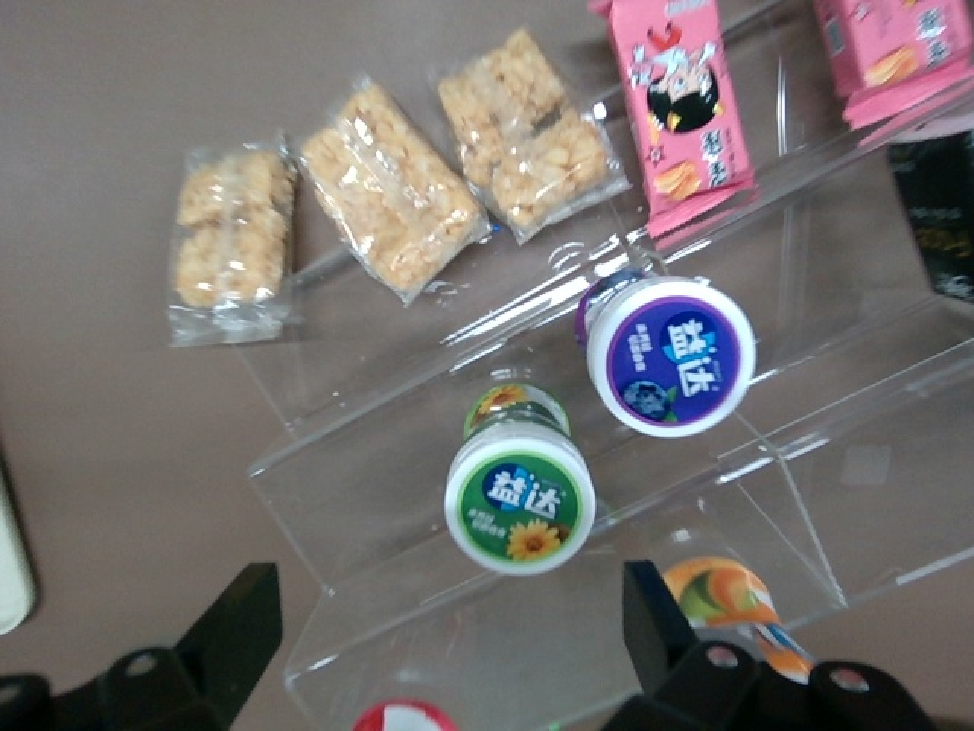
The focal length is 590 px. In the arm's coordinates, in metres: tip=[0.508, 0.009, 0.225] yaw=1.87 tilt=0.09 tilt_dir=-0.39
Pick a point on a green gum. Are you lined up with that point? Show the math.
Green gum: at (519, 500)
Spot straight below the gripper: (476, 482)
Error right in the image ≈ 0.016 m
Error up in the image ≈ -0.007 m
Image right, in the arm's axes = (cos(yaw), sin(yaw)) = (cos(1.87), sin(1.87)) = (-0.295, 0.956)
Image up, in the arm's axes = (-sin(yaw), cos(yaw)) = (-0.956, -0.295)
Move = error right × image right + error up × image up = 0.016 × (-0.295, 0.956) + (-0.007) × (-0.956, -0.295) = (0.002, 0.017) m
Target = tip + move = (0.508, 0.009) + (0.002, 0.017) = (0.510, 0.026) m
Distance to move = √(0.002² + 0.017²) = 0.017 m
Lined up (within 0.02 m)? 0.017 < 0.02, so yes
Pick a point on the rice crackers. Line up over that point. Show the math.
Rice crackers: at (393, 186)
Spot straight below the gripper: (476, 482)
Error right in the image ≈ -0.054 m
Error up in the image ≈ 0.117 m
Image right, in the arm's axes = (cos(yaw), sin(yaw)) = (cos(1.87), sin(1.87)) = (-0.295, 0.956)
Image up, in the arm's axes = (-sin(yaw), cos(yaw)) = (-0.956, -0.295)
Move = error right × image right + error up × image up = -0.054 × (-0.295, 0.956) + 0.117 × (-0.956, -0.295) = (-0.096, -0.086) m
Target = tip + move = (0.508, 0.009) + (-0.096, -0.086) = (0.412, -0.077) m
Distance to move = √((-0.096)² + (-0.086)²) = 0.129 m
Lined up before moving (within 0.02 m)? 0.129 ≥ 0.02, so no
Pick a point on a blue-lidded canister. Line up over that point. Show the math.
Blue-lidded canister: at (670, 355)
Spot straight below the gripper: (476, 482)
Error right in the image ≈ 0.068 m
Error up in the image ≈ 0.046 m
Image right, in the arm's axes = (cos(yaw), sin(yaw)) = (cos(1.87), sin(1.87)) = (-0.295, 0.956)
Image up, in the arm's axes = (-sin(yaw), cos(yaw)) = (-0.956, -0.295)
Move = error right × image right + error up × image up = 0.068 × (-0.295, 0.956) + 0.046 × (-0.956, -0.295) = (-0.064, 0.051) m
Target = tip + move = (0.508, 0.009) + (-0.064, 0.051) = (0.444, 0.060) m
Distance to move = √((-0.064)² + 0.051²) = 0.082 m
Lined up before moving (within 0.02 m)? 0.082 ≥ 0.02, so no
